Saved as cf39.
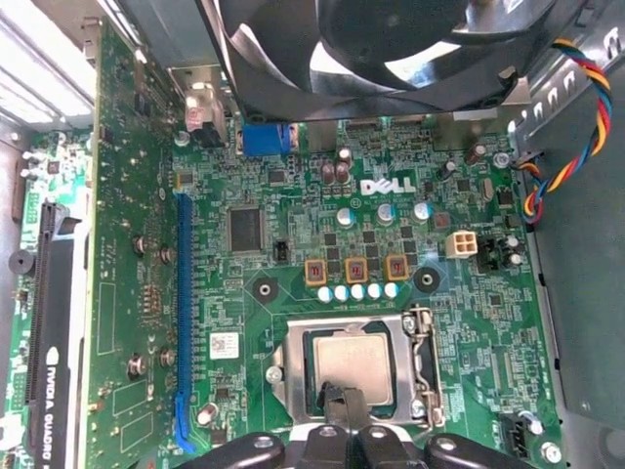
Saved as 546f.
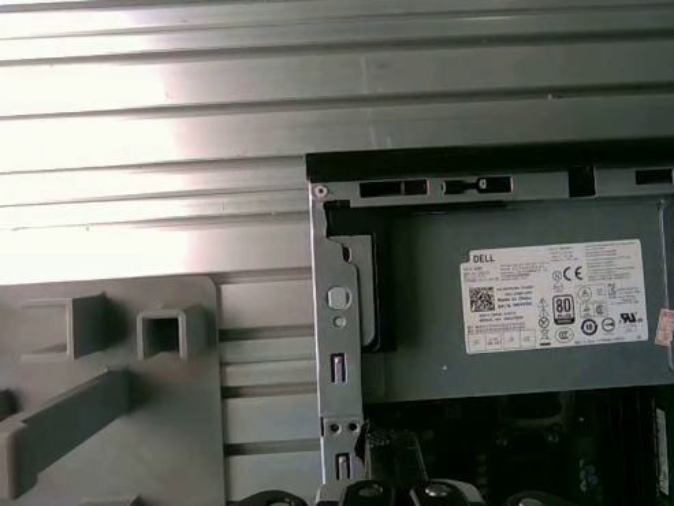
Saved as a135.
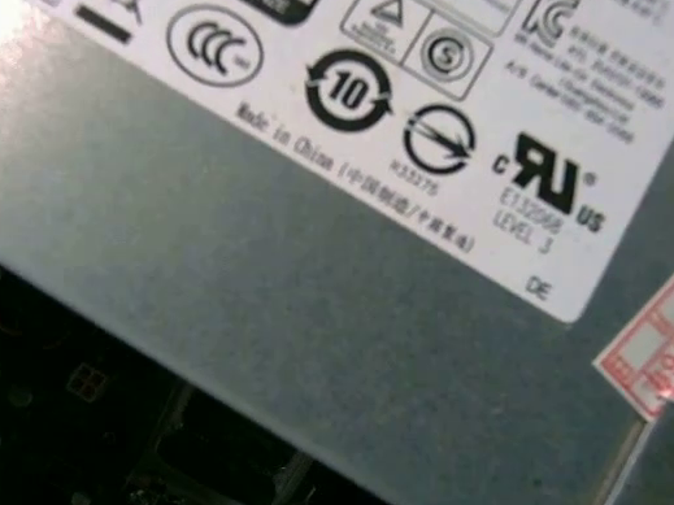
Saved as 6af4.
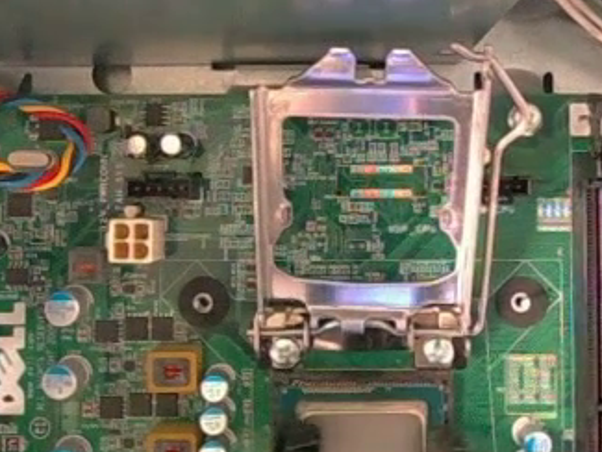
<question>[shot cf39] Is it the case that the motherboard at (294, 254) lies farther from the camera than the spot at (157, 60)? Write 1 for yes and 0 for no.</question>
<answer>1</answer>
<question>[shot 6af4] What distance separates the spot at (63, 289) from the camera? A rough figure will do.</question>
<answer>177 millimetres or so.</answer>
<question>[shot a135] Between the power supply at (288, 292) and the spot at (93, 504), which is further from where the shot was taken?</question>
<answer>The more distant is the spot at (93, 504).</answer>
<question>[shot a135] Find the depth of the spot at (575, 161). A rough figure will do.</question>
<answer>The camera is 43 millimetres from the spot at (575, 161).</answer>
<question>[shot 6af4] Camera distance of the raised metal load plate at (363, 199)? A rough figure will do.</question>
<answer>Its depth is about 176 millimetres.</answer>
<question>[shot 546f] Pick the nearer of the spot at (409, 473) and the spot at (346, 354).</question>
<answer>The spot at (409, 473) sits closer.</answer>
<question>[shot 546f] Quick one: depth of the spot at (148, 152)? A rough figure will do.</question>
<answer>Around 385 millimetres.</answer>
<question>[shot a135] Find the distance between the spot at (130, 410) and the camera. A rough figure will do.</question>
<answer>I'd say 167 millimetres.</answer>
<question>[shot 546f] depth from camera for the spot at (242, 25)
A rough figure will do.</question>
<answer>384 millimetres or so.</answer>
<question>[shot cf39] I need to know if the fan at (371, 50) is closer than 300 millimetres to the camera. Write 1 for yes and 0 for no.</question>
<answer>1</answer>
